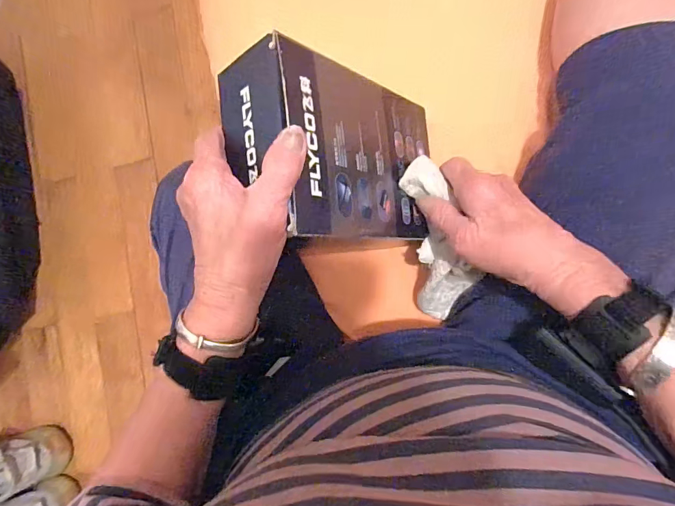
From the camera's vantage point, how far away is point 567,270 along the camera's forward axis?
271mm

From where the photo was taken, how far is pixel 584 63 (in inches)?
13.31

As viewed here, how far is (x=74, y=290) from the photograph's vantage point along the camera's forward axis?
32.00 inches

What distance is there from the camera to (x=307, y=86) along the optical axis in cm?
27.9

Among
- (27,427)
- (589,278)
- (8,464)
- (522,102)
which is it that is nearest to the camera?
(589,278)

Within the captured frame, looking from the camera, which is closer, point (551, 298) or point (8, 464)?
point (551, 298)

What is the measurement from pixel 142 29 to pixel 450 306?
0.824 meters

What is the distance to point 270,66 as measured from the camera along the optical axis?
0.878 feet

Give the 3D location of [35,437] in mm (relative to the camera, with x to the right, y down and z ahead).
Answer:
(-597, 365, 796)

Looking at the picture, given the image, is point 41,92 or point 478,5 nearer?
point 478,5

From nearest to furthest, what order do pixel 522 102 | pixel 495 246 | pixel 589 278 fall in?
pixel 589 278, pixel 495 246, pixel 522 102

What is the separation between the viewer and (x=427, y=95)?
0.452 metres

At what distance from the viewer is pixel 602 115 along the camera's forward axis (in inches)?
12.74

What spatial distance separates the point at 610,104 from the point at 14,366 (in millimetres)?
1104

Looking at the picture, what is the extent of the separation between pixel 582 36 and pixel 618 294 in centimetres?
24.1

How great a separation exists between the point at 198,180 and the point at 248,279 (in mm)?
70

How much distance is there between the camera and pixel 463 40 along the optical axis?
0.443m

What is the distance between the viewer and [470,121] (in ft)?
1.433

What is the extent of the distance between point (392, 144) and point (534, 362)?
8.35 inches

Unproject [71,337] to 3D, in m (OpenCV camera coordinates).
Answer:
(-0.544, 0.173, 0.823)

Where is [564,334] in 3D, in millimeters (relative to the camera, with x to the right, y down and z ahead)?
(163, 59, 290)

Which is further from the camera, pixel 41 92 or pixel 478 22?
pixel 41 92

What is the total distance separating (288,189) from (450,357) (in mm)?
191
